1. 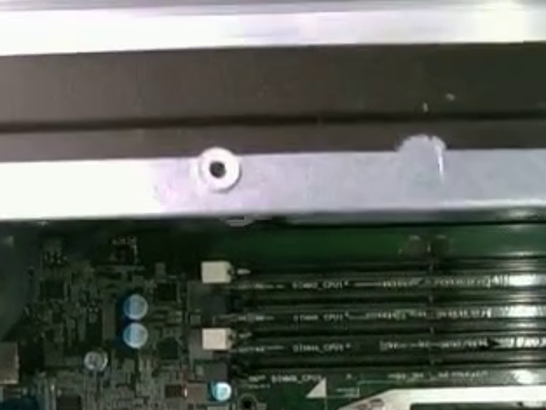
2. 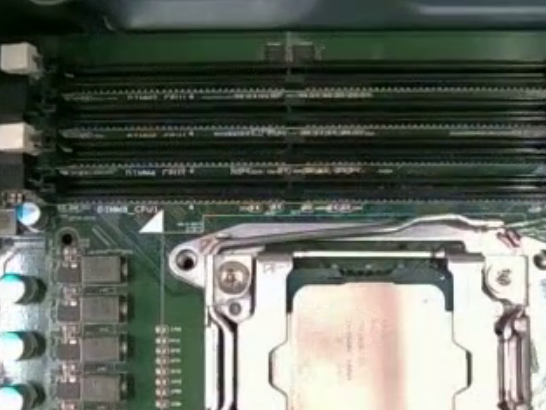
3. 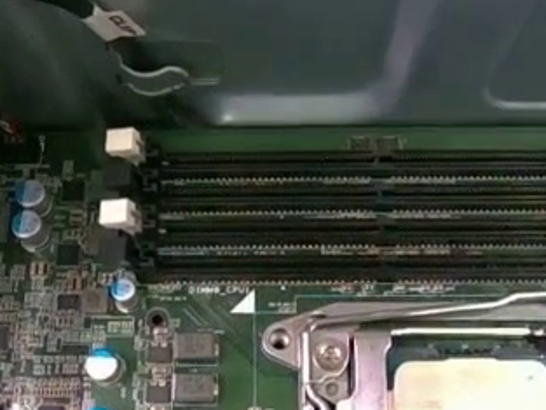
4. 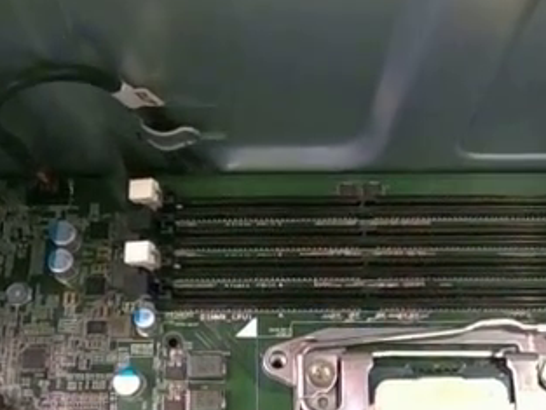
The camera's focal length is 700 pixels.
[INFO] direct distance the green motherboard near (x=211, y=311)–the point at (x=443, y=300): 7.2 cm
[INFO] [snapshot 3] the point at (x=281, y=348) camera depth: 17.8 cm
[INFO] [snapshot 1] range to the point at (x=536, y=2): 26.6 cm
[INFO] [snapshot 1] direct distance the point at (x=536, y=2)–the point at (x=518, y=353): 12.9 cm
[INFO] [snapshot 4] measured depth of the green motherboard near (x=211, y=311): 21.3 cm
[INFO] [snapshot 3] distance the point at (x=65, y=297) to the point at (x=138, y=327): 2.1 cm
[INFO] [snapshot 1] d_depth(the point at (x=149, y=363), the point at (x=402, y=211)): 14.0 cm
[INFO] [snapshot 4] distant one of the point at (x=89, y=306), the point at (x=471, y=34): the point at (x=89, y=306)
